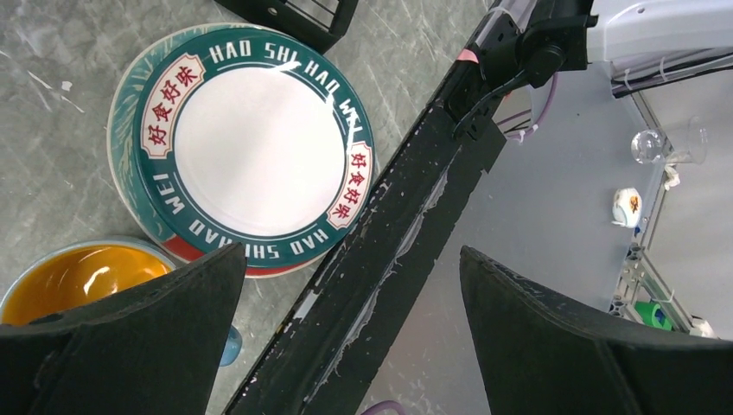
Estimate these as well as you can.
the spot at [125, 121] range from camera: 26.6 centimetres
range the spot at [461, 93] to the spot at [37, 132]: 43.0 centimetres
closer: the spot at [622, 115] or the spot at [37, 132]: The spot at [37, 132]
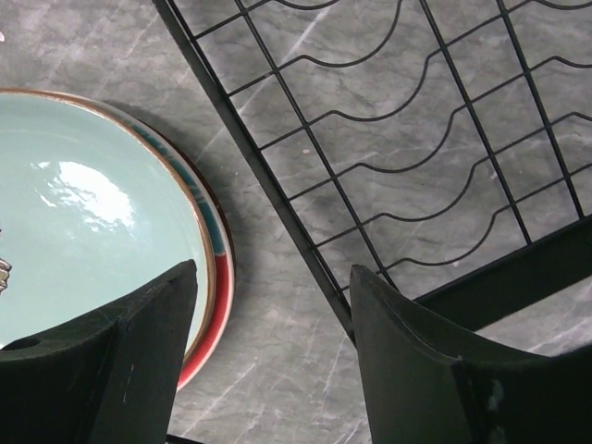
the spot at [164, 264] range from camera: 23.8 centimetres
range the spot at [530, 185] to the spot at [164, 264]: 24.8 centimetres
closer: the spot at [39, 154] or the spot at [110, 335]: The spot at [110, 335]
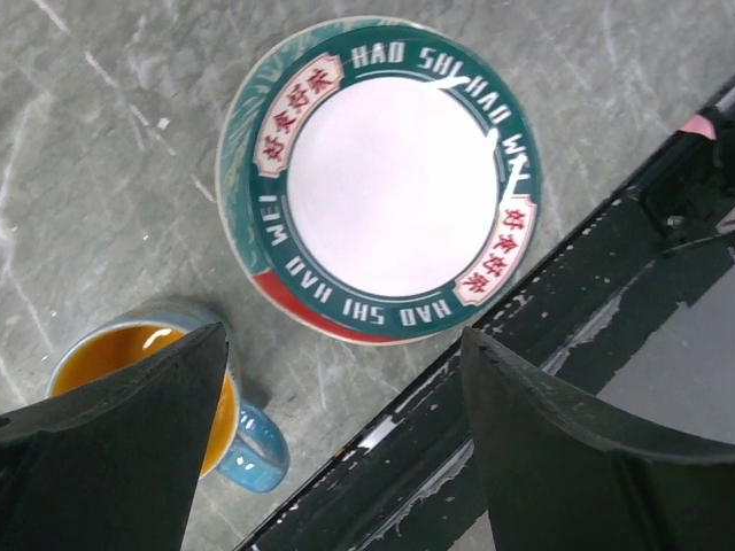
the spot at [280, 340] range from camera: 35.4 centimetres
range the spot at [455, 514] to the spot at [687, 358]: 25.2 centimetres
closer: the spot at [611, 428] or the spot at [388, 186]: The spot at [611, 428]
